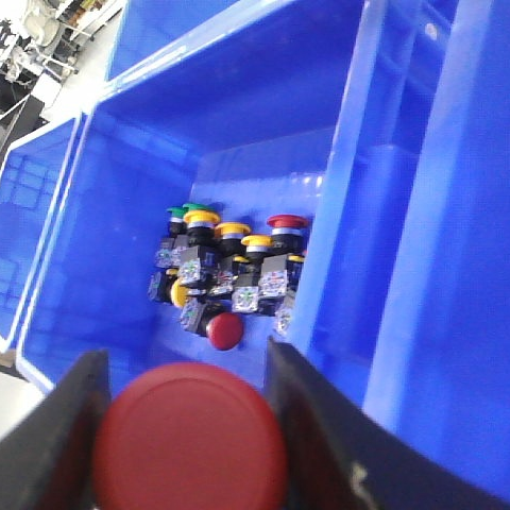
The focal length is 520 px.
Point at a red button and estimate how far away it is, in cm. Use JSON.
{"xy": [188, 438], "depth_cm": 9.1}
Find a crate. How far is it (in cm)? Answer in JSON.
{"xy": [37, 164], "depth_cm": 108.5}
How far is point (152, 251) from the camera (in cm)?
66.9
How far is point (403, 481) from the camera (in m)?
0.066
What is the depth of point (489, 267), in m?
0.205
